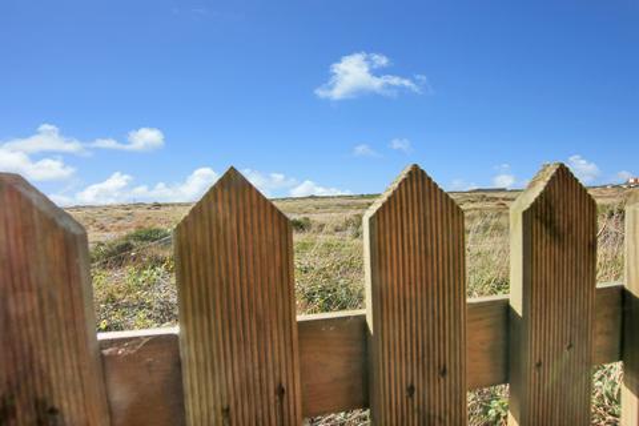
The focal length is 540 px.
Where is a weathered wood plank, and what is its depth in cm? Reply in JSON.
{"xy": [333, 362], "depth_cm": 48.4}
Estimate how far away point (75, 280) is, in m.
0.410
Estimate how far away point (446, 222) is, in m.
0.491
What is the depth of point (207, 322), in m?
0.435
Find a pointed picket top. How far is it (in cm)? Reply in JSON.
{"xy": [228, 184], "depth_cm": 43.1}
